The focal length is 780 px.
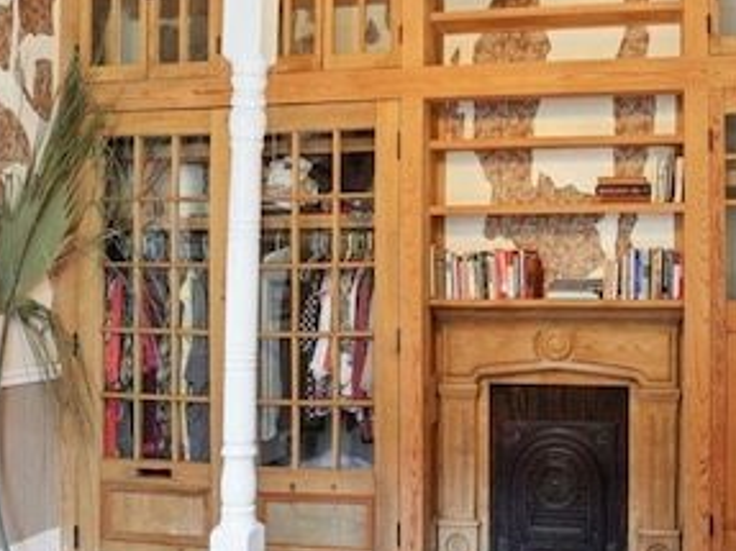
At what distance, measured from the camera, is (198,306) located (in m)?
3.65

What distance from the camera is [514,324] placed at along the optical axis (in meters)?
3.26

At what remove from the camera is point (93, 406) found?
3791 millimetres

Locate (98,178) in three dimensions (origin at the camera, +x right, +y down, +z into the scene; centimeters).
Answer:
(-115, -43, 379)

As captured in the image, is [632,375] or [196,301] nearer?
[632,375]

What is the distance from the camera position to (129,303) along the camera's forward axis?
375 centimetres

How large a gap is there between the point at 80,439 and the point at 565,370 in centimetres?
217

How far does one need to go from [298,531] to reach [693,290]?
1955mm

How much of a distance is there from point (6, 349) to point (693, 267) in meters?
2.78

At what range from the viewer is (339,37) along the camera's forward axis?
138 inches

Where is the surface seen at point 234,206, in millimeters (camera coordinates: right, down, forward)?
(-314, -173, 2062)

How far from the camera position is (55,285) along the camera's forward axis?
3.83m

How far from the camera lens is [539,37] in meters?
3.40

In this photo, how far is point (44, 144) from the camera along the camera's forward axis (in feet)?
11.6

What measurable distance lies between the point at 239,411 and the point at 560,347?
1566mm

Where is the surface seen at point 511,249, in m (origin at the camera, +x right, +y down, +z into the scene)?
(0.63, -0.11, 3.32)

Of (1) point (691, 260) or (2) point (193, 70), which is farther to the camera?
(2) point (193, 70)

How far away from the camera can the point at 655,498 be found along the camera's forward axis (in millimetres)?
3073

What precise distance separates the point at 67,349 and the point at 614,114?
2.60m

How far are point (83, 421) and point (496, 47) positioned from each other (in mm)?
2478

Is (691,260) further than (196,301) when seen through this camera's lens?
No
